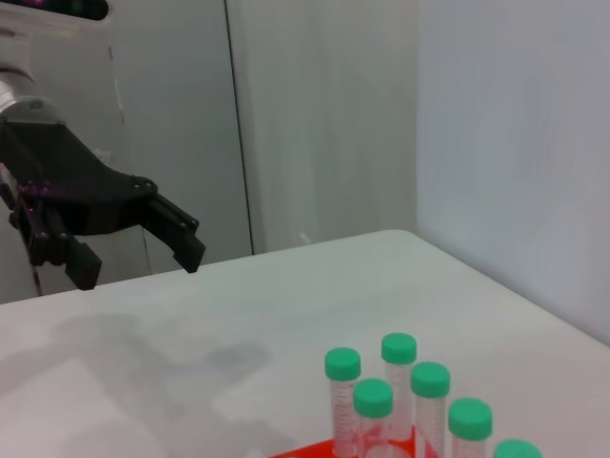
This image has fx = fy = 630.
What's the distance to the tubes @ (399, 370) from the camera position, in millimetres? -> 375
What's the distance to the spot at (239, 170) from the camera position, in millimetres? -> 1683
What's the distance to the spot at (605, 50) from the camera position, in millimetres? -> 549
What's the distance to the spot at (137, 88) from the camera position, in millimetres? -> 1530
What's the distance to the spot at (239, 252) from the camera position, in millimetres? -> 1766
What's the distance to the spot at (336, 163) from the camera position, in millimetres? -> 1288
